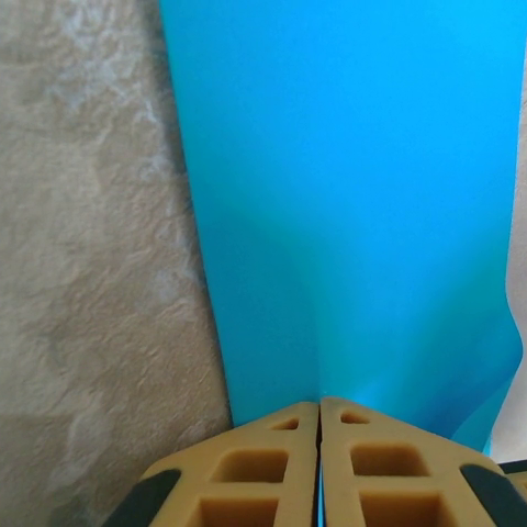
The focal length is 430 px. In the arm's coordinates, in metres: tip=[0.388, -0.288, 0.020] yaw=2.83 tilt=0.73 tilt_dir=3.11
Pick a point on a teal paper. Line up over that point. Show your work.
Teal paper: pixel (350, 125)
Spot straight below the gripper: (315, 416)
Offset right in the picture ≈ 0.006 m
Offset up in the picture ≈ 0.062 m
Picture right, in the arm's axes = (cos(yaw), sin(yaw)) = (cos(2.83), sin(2.83)) = (-0.952, 0.307)
Picture up, in the arm's axes = (-sin(yaw), cos(yaw)) = (-0.307, -0.952)
Move = offset right × picture right + offset up × picture up = 0.006 × (-0.952, 0.307) + 0.062 × (-0.307, -0.952) = (-0.025, -0.057) m
Target = tip + move = (0.388, -0.288) + (-0.025, -0.057) = (0.363, -0.345) m
Length of the move = √((-0.025)² + (-0.057)²) = 0.062 m
Lined up to begin with (within 0.02 m)? 0.062 ≥ 0.02, so no
